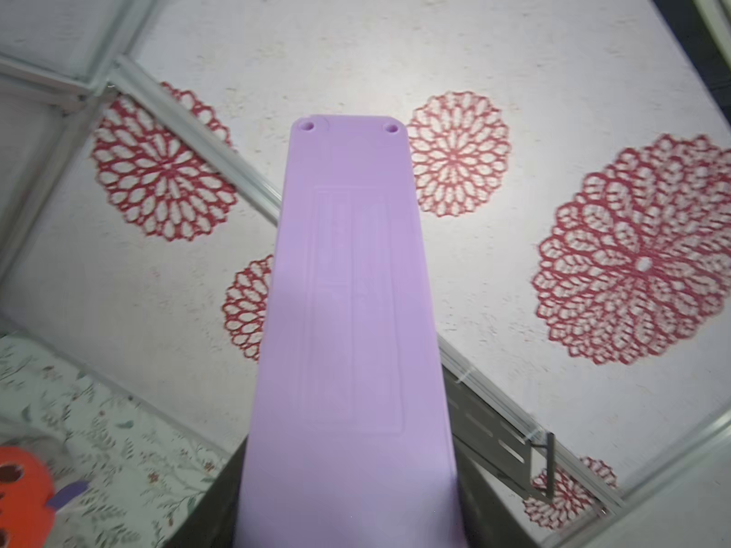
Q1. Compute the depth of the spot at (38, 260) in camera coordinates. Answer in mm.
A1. Around 441 mm.

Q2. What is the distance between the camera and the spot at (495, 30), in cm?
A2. Around 40.5 cm.

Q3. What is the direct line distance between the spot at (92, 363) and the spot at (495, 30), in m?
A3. Around 0.762 m.

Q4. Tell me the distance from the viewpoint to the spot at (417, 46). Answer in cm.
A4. Around 40.1 cm.

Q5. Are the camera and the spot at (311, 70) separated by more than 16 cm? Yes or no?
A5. Yes.

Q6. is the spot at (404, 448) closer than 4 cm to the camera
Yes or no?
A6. No.

